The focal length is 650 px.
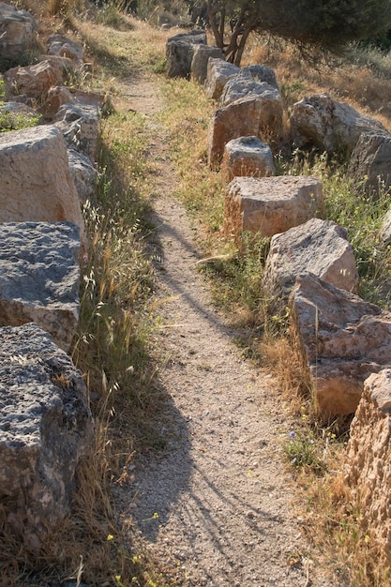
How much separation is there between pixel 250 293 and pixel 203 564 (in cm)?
258

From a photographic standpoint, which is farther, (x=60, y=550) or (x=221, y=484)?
(x=221, y=484)

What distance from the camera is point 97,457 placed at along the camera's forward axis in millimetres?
3182

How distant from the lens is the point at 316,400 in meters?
3.84

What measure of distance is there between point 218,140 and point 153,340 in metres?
4.06

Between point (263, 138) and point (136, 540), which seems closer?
point (136, 540)

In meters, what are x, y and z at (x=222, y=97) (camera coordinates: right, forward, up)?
(0.40, 9.42, 2.87)

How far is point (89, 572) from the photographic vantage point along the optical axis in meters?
2.69

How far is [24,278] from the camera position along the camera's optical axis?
3578 mm

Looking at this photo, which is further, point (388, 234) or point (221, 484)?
point (388, 234)

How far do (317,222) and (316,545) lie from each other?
2758 mm

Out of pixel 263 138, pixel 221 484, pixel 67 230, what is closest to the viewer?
pixel 221 484

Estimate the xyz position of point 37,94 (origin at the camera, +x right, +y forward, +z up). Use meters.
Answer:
(-2.17, 8.83, 2.73)

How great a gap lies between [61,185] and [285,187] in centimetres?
228

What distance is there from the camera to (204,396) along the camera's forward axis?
4.11 m

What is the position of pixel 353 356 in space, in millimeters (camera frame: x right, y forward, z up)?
(969, 3969, -389)

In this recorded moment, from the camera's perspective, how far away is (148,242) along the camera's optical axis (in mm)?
6133

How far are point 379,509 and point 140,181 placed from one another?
518cm

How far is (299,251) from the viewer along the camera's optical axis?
4.93 meters

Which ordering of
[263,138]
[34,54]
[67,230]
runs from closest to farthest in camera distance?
[67,230] < [263,138] < [34,54]

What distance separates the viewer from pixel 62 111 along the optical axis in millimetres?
7496

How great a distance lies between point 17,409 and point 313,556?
4.92 ft

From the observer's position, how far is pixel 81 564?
254cm
